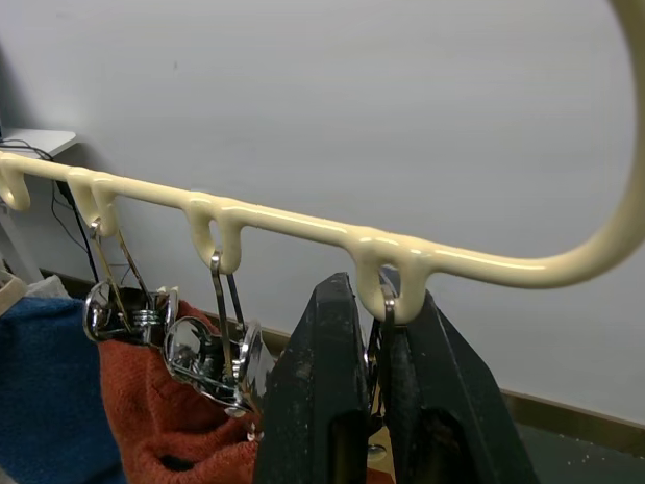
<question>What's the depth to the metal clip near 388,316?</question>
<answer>approximately 0.075 m</answer>
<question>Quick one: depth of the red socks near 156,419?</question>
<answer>approximately 0.115 m</answer>
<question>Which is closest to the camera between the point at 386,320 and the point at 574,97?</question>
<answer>the point at 386,320</answer>
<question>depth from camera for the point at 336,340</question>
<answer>approximately 0.070 m</answer>
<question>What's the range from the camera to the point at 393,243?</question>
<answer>approximately 0.073 m</answer>
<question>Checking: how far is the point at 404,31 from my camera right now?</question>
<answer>approximately 0.560 m</answer>
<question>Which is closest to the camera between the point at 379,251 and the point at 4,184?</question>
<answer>the point at 379,251</answer>
